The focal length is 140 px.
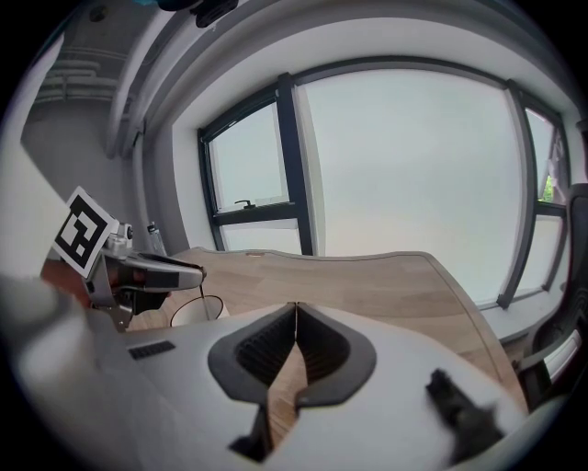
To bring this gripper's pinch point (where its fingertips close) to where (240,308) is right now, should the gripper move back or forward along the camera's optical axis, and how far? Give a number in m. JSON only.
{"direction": "forward", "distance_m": 0.172}

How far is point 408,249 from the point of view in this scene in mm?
705

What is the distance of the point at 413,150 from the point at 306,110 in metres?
0.677

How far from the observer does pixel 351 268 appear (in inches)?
15.05

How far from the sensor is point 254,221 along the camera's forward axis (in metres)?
1.039

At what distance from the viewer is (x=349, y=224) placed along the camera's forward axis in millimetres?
816

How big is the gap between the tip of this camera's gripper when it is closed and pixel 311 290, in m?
0.229

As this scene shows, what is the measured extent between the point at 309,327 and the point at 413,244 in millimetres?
916

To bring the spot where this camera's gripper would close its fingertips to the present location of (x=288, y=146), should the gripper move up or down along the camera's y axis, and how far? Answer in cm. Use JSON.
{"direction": "up", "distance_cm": 55.9}

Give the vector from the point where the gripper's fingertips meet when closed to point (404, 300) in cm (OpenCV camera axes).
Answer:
(22.3, 7.8, 11.3)

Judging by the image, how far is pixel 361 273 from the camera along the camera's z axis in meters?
0.346

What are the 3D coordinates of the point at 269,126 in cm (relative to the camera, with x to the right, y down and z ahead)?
(-18.3, -74.8, 81.2)

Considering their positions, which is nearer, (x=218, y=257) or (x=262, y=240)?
(x=218, y=257)

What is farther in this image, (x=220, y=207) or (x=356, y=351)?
(x=220, y=207)

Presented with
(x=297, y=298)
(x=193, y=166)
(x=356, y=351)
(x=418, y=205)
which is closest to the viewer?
(x=356, y=351)

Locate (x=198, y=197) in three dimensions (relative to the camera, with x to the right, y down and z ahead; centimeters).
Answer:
(-87.0, -33.3, 107.4)

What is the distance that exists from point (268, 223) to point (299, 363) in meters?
0.921

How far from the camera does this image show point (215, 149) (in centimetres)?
104.1

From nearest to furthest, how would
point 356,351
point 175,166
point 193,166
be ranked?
1. point 356,351
2. point 175,166
3. point 193,166

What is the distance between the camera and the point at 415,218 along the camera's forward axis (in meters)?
0.645

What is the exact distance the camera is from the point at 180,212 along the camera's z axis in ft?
3.067

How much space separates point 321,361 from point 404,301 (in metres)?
0.249

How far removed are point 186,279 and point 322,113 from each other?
1.005 metres

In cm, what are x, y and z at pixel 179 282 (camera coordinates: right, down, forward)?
(-14.2, 5.9, 13.5)

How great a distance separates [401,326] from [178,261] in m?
0.374

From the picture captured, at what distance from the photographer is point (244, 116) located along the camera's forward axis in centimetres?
81.5

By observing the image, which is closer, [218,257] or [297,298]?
[297,298]
